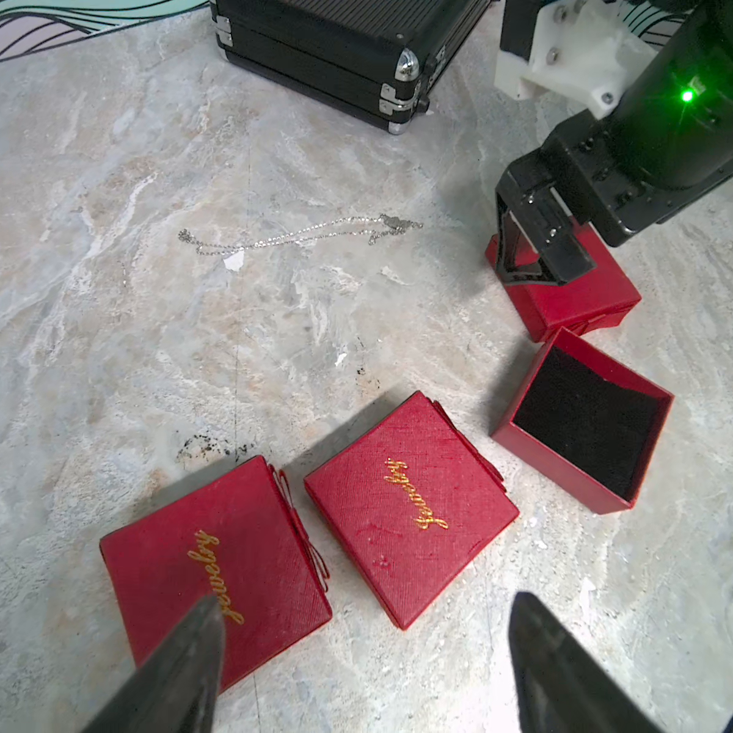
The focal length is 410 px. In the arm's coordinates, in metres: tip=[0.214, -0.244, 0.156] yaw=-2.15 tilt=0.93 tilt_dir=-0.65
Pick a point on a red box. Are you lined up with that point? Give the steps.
Red box: pixel (412, 499)
Going straight down, the gripper lands at: (343, 598)
Gap right in the image ≈ 0.035 m
Gap up in the image ≈ 0.044 m
Image right, in the arm's axes = (cos(yaw), sin(yaw)) = (cos(-2.15), sin(-2.15)) = (-0.547, -0.837)
Image up, in the arm's axes = (-sin(yaw), cos(yaw)) = (0.837, -0.547)
Move = gap right × image right + gap up × image up = 0.035 × (-0.547, -0.837) + 0.044 × (0.837, -0.547) = (0.018, -0.053) m
Goal = tip + move = (0.214, -0.244) + (0.018, -0.053) = (0.232, -0.297) m
Length of the move = √(0.018² + (-0.053)²) = 0.056 m
Lined up (within 0.02 m)? 0.056 ≥ 0.02, so no
